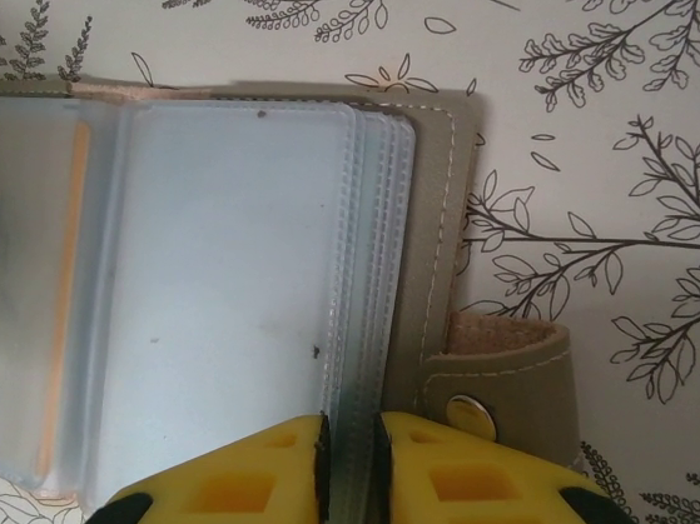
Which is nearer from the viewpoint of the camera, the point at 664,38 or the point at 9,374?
the point at 664,38

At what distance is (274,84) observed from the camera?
0.354ft

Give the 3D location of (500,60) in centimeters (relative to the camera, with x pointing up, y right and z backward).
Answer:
(3.8, 2.8, -9.1)

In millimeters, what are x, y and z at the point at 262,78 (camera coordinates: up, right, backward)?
(41, -20, -109)

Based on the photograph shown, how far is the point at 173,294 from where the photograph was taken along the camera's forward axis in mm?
106

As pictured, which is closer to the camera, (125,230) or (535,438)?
(535,438)

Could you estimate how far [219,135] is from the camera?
0.100 m

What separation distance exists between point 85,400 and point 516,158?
111 millimetres

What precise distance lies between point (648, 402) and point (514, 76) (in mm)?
62

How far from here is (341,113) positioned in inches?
3.57

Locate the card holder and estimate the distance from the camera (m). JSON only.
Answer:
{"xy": [438, 225], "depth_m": 0.092}

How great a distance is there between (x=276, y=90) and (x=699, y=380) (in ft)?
0.321

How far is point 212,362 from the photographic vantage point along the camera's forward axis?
0.103 metres

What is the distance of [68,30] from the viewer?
12.9cm

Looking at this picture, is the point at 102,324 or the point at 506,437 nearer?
the point at 506,437

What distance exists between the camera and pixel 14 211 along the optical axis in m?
0.122

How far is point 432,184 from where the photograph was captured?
0.092 m
